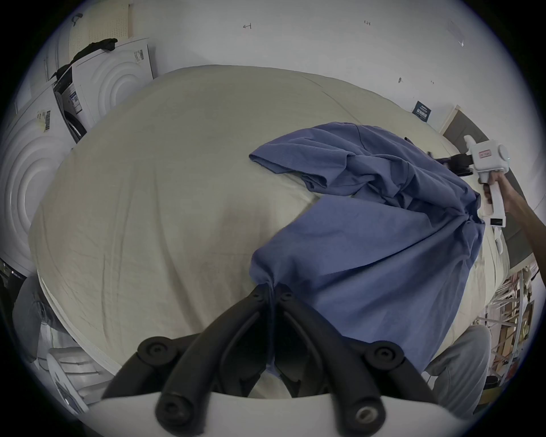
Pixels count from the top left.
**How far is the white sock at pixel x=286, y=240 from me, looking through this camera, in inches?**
No white sock in this image.

